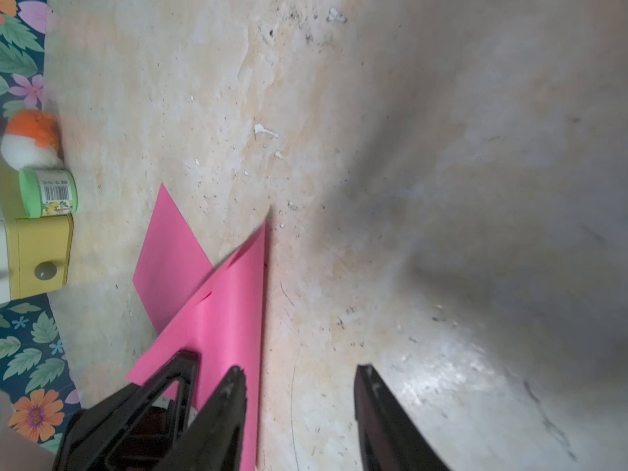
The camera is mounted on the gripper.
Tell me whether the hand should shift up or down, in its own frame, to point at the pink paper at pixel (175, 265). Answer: Down.
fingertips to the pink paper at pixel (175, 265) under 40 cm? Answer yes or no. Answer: Yes.
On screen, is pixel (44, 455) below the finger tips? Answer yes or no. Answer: Yes.
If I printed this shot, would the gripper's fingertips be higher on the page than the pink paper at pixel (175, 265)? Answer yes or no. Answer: No.
